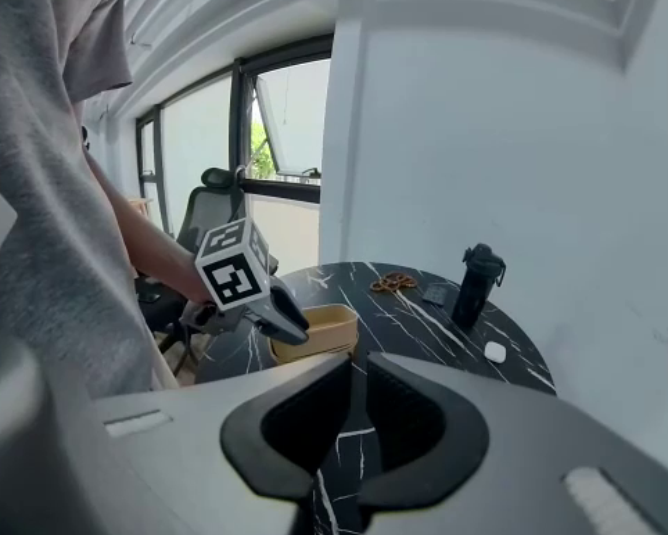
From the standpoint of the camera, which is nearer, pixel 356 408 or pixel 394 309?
pixel 356 408

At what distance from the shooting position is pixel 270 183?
130.8 cm

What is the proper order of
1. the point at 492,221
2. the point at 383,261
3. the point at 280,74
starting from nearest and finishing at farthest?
the point at 492,221, the point at 383,261, the point at 280,74

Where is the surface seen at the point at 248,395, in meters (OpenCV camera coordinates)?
(-0.031, 0.046, 0.068)

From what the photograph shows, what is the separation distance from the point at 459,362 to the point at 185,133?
8.904 ft

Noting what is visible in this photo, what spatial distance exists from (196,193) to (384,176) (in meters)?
1.34

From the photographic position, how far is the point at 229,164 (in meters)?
1.40

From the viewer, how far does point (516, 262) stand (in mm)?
574

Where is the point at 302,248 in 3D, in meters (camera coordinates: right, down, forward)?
(-0.220, -0.130, 1.457)

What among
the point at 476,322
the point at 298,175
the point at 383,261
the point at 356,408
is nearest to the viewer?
the point at 356,408

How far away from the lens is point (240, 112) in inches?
47.39

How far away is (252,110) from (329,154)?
1091mm

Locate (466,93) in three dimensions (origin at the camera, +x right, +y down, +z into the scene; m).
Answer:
(0.407, -0.548, 0.449)

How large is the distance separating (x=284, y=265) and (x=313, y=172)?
0.74 metres

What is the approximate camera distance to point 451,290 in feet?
2.10

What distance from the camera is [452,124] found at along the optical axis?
0.51m

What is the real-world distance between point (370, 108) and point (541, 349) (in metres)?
1.20

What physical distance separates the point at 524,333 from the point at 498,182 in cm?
47.3

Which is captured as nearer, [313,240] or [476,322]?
[476,322]

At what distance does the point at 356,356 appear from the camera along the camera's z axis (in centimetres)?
41.9

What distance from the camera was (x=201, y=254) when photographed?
217mm

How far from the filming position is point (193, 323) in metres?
0.27

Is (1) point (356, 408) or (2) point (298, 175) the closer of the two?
(1) point (356, 408)
